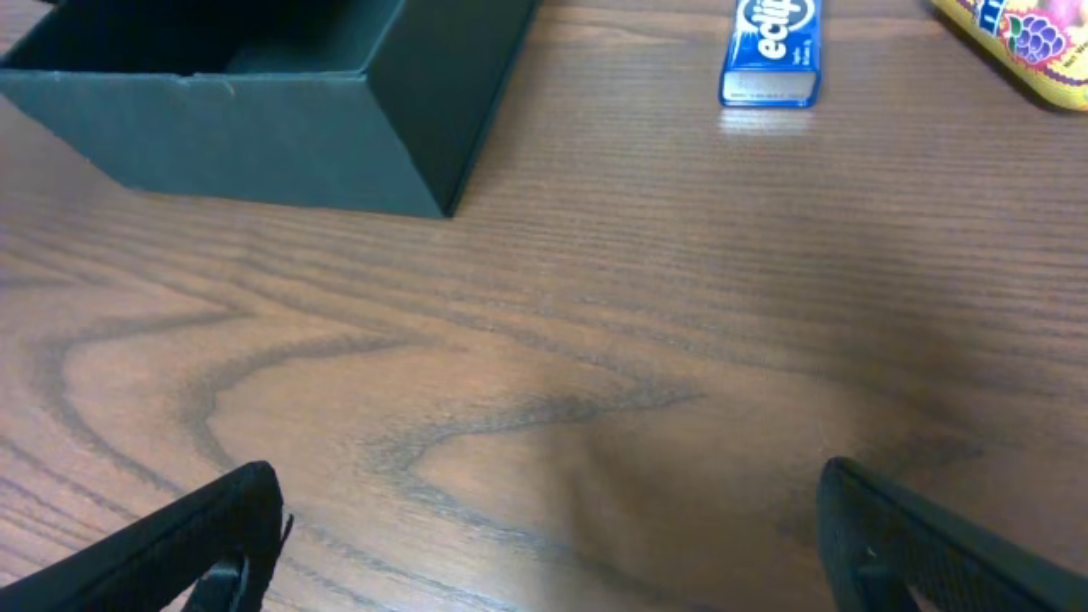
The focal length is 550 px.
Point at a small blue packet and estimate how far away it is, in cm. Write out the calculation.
Pixel: (772, 60)
Edges: (729, 52), (820, 54)
Size in the image = sqrt((820 - 729)**2 + (54 - 52)**2) = 91 px
Actual size ~ 3.6 cm
Distance = focal length * actual size / size in the image = 550 * 3.6 / 91 = 21.8 cm
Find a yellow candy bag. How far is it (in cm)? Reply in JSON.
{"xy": [1029, 31], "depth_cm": 20.1}
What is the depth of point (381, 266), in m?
0.242
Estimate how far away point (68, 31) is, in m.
0.260
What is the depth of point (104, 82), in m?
0.217
